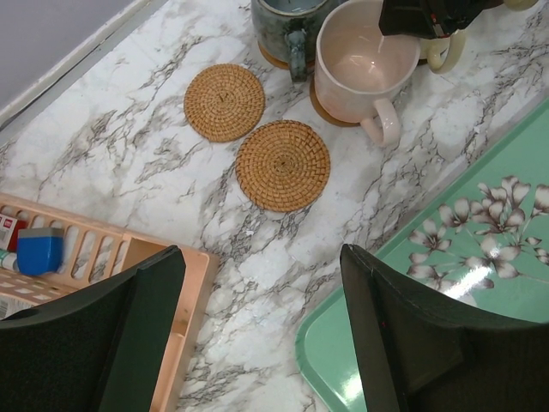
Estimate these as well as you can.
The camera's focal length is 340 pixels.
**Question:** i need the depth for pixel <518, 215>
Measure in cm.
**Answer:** 35.0 cm.

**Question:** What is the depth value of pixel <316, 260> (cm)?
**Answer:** 36.8 cm.

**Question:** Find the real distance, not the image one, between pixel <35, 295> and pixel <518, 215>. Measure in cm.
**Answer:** 49.6 cm.

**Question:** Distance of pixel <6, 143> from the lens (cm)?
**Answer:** 43.0 cm.

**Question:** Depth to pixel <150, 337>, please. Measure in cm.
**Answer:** 11.0 cm.

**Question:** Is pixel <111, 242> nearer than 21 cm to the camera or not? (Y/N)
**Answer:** N.

